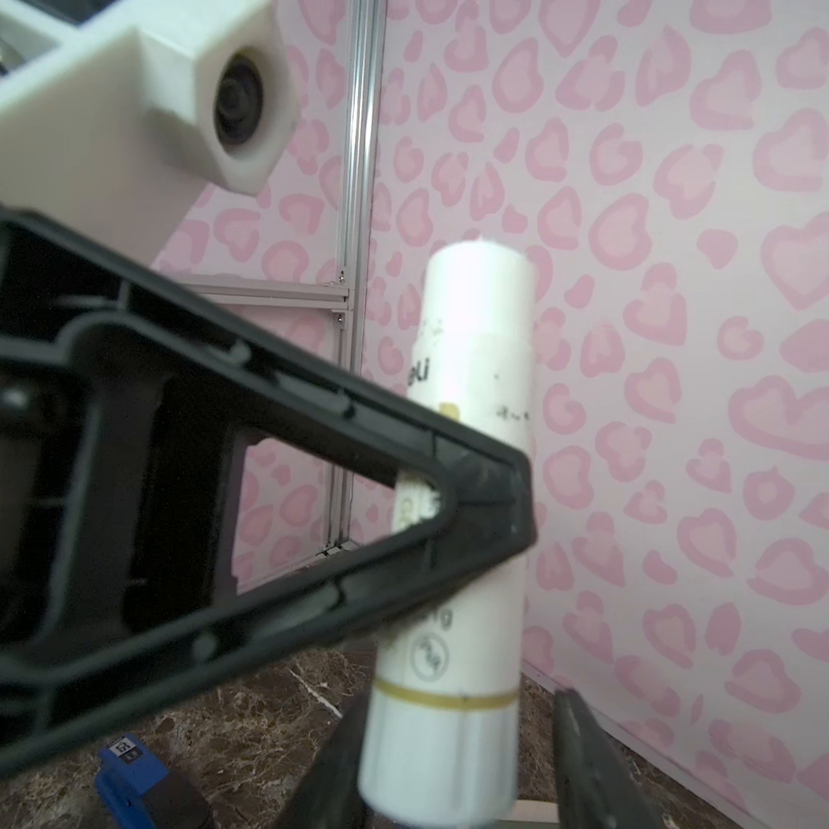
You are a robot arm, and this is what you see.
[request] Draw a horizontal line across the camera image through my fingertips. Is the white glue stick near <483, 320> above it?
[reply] yes
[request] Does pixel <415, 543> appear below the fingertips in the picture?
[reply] no
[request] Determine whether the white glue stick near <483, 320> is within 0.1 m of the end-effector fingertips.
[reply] yes
